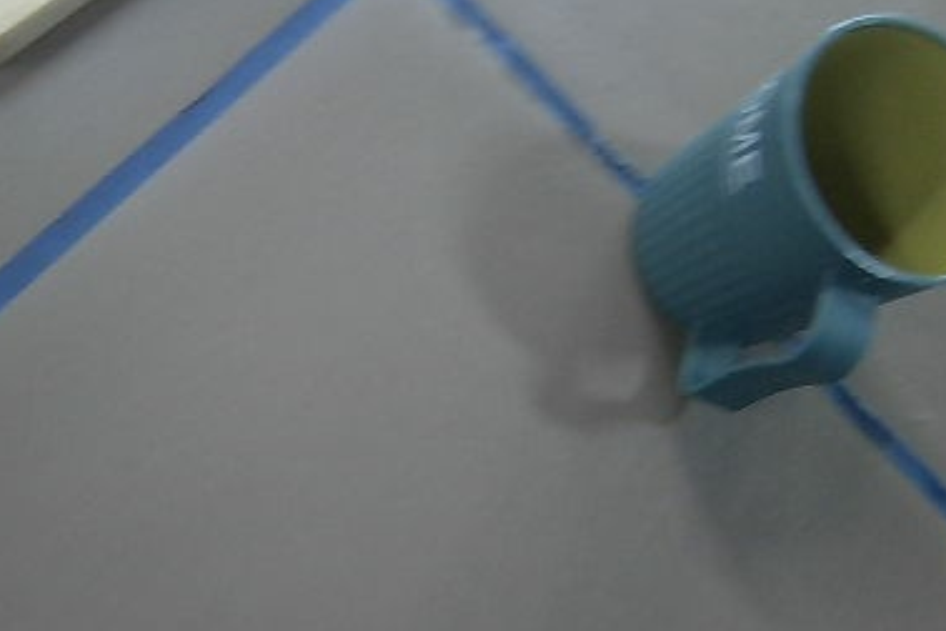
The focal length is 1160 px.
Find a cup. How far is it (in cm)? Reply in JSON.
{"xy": [864, 184], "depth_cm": 40.4}
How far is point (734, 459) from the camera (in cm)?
40.4
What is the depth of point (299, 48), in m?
0.40
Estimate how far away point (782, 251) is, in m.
0.34
